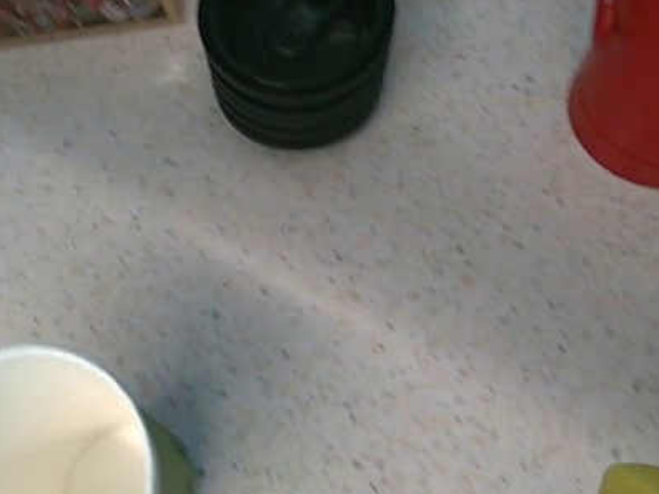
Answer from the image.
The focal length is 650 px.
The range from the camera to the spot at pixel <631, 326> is 307 mm.
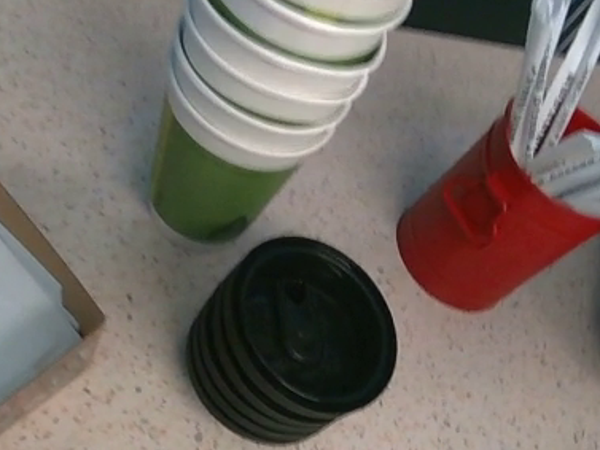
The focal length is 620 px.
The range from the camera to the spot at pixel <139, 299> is 335 mm.
